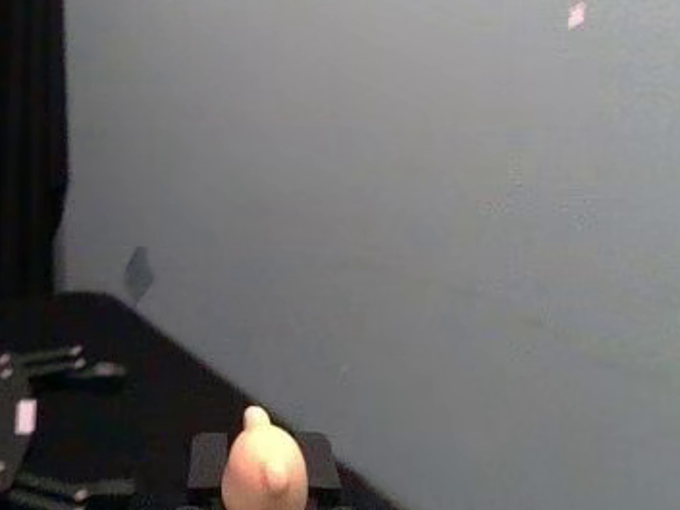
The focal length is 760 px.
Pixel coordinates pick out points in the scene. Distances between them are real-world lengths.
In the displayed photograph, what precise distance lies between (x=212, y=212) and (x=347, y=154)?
193mm

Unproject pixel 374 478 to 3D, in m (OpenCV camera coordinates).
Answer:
(0.025, 0.172, 0.603)

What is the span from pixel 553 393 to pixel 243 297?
0.311 metres

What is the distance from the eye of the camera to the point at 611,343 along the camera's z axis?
0.452 meters

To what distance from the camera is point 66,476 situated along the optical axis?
1.796ft

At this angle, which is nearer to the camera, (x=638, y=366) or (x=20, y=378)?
(x=20, y=378)

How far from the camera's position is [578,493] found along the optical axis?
18.88 inches

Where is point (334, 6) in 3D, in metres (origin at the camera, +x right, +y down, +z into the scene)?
(-0.005, -0.189, 0.573)

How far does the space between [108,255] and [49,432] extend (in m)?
0.328

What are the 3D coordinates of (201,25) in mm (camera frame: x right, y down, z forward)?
(-131, -217, 699)

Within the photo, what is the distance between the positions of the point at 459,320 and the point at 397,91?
0.163m

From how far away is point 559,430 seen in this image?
0.484 metres

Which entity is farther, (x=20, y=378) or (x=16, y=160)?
(x=16, y=160)

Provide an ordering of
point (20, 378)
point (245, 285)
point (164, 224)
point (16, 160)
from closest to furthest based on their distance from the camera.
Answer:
point (20, 378)
point (245, 285)
point (164, 224)
point (16, 160)

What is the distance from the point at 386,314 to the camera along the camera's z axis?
1.884 feet

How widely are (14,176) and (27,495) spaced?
66.4 centimetres

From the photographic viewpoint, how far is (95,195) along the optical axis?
0.899 metres

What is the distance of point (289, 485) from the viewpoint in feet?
0.461

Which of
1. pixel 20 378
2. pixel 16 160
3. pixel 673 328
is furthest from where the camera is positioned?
pixel 16 160

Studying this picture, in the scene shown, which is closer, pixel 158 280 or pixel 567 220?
pixel 567 220

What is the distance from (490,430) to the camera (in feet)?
1.705

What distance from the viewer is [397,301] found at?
0.565 m

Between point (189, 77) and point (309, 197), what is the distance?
0.663ft
